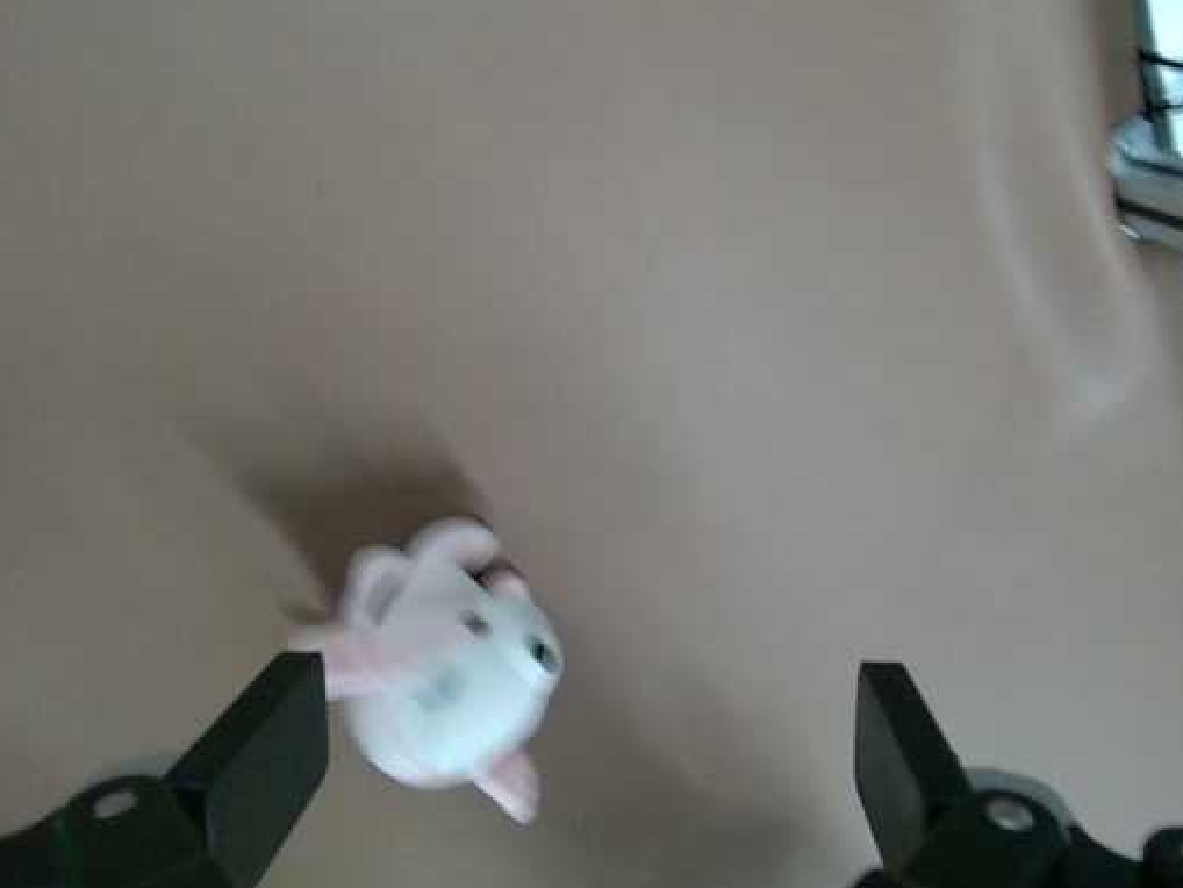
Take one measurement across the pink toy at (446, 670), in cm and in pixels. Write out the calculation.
Real size ≈ 19.2 cm
Edge pixels: (363, 548), (536, 802)
Size in the image = √((536 - 363)² + (802 - 548)²) = 307 px
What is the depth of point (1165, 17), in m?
0.528
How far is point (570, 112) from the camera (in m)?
0.493
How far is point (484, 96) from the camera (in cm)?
48.2
